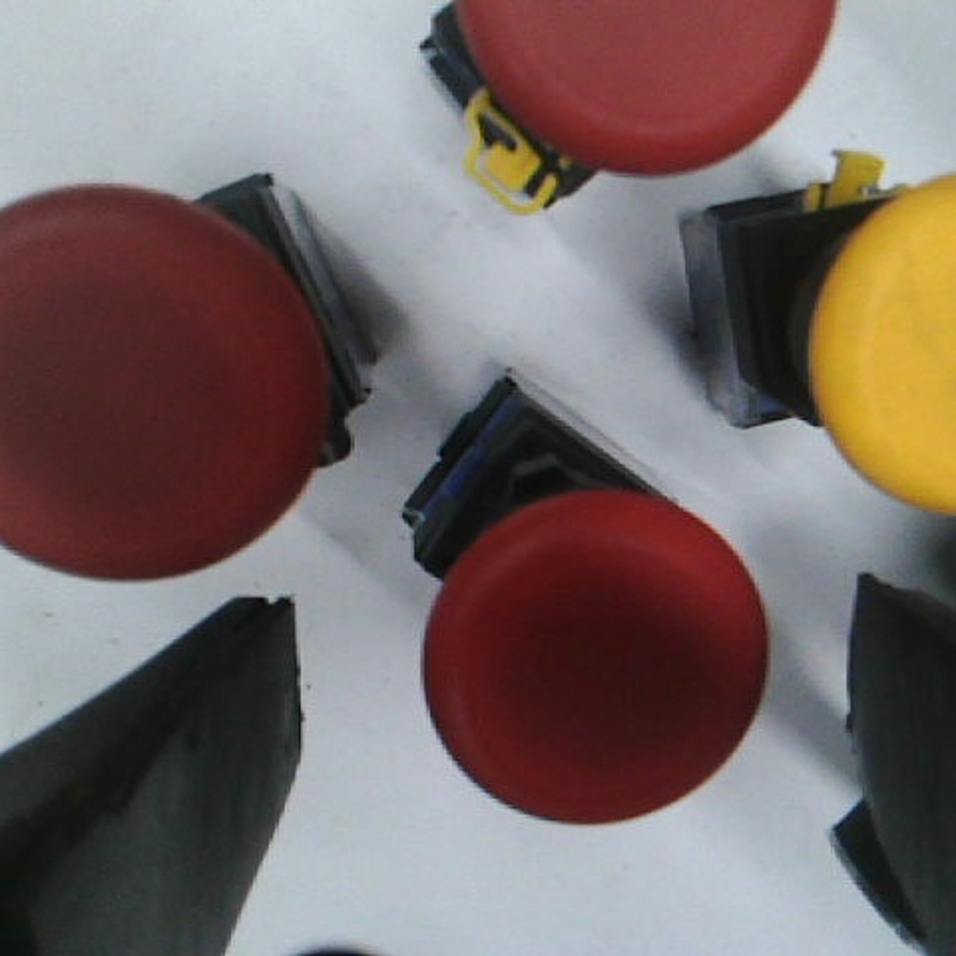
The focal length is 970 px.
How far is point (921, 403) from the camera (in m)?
0.106
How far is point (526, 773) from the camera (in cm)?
10.6
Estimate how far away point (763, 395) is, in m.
0.155
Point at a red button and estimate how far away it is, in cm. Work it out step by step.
Position in the image: (130, 387)
Opposite edges: (130, 190), (130, 576)
Apparent span = 576 - 190 = 386 px
Physical span: about 3.7 cm
Distance = focal length * physical span / apparent span = 970 * 3.7 / 386 = 9.3 cm
